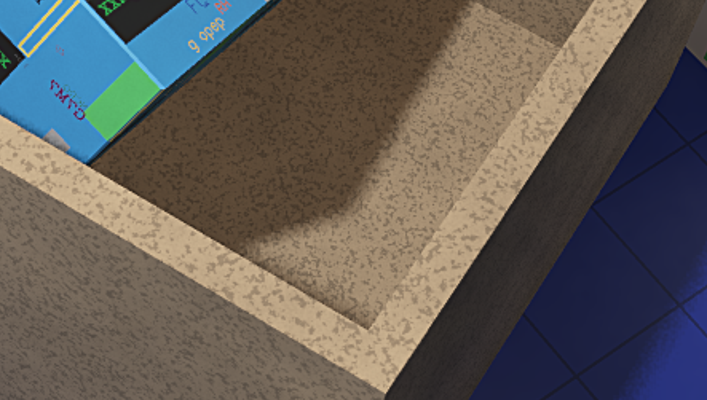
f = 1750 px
Find the depth of pixel x=243, y=40. 76.4 cm
Find the depth of pixel x=42, y=113. 55.8 cm
Find the depth of pixel x=296, y=16. 77.4 cm
Find the depth of pixel x=332, y=21. 77.4 cm
Find the depth of pixel x=407, y=352. 45.3 cm
Find the depth of pixel x=522, y=147. 48.9 cm
Report the depth value at pixel x=347, y=306. 70.3 cm
Determine the distance from pixel x=407, y=352 to pixel x=296, y=16. 34.5 cm
